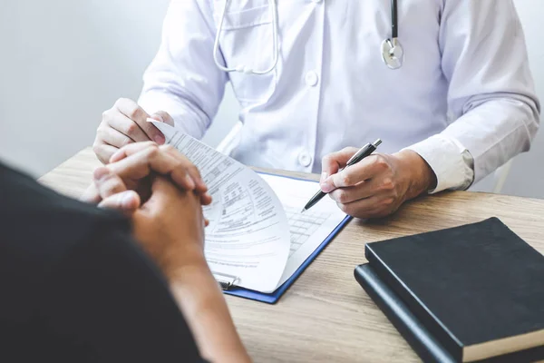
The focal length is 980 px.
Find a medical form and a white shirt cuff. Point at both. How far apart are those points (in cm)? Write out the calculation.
Medical form: at (255, 218), depth ≈ 120.1 cm
White shirt cuff: at (447, 161), depth ≈ 131.2 cm
Offset in the image plane ≈ 26.6 cm
Depth offset = 131.2 - 120.1 = 11.1 cm
Total distance = sqrt(offset in the image plane^2 + depth offset^2) = sqrt(26.6^2 + 11.1^2) = 28.8 cm
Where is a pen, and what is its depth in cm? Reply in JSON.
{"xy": [349, 162], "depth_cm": 127.5}
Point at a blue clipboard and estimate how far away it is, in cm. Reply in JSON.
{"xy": [297, 272], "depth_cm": 113.8}
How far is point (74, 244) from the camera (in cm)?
70.4
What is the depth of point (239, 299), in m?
1.104
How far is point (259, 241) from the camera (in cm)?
118.1
